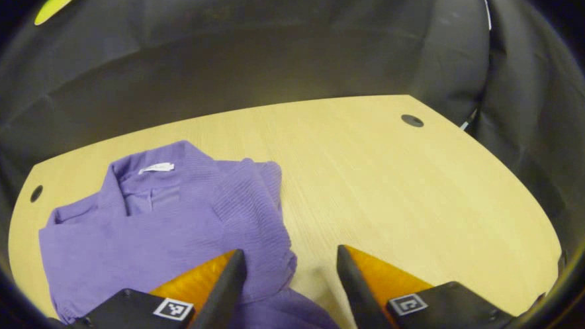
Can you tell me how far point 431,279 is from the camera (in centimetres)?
14.7

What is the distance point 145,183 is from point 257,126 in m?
0.21

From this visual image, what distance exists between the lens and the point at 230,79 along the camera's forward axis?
38.4 centimetres

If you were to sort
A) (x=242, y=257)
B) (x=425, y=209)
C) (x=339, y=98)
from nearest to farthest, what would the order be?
(x=242, y=257)
(x=425, y=209)
(x=339, y=98)

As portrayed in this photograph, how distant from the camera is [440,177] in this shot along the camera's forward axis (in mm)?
255

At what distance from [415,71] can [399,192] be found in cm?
43.3

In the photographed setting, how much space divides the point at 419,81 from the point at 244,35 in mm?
469

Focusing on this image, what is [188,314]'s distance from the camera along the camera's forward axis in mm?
59

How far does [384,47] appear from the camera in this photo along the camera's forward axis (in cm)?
39.4

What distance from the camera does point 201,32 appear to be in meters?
0.29

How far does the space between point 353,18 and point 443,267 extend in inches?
20.02

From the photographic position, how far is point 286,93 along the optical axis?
438 millimetres

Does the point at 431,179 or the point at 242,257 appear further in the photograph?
the point at 431,179

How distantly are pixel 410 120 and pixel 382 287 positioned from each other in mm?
391

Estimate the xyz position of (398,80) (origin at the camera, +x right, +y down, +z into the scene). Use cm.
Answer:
(27.8, -24.9, 46.5)

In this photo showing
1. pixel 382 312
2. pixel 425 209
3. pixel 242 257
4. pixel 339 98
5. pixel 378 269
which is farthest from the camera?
pixel 339 98

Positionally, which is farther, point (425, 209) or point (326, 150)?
point (326, 150)

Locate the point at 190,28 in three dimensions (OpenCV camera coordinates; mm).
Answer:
(-184, -285, 276)

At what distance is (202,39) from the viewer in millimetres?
303

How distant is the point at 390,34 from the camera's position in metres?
0.37

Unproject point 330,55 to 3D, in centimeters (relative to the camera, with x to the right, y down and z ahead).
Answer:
(8.4, -26.6, 39.7)

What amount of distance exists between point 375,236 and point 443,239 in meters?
0.09

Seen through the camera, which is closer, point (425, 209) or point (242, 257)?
point (242, 257)
